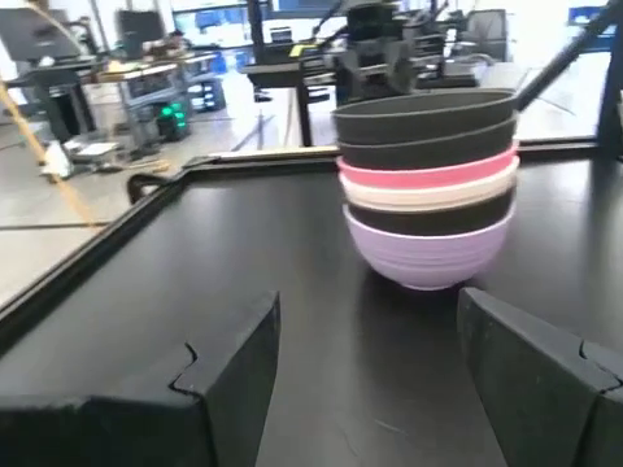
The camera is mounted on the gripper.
**Give the 3D distance separating the spot at pixel (14, 188) and the spot at pixel (405, 317). Answer in cm. Digits only.**
470.4

**Compute the depth of the spot at pixel (366, 446) in camera coordinates. Answer in cm. Digits only.**
25.3

**Which is closer to where the photo was taken from, the spot at pixel (358, 340) or the spot at pixel (14, 188)?**
spot at pixel (358, 340)

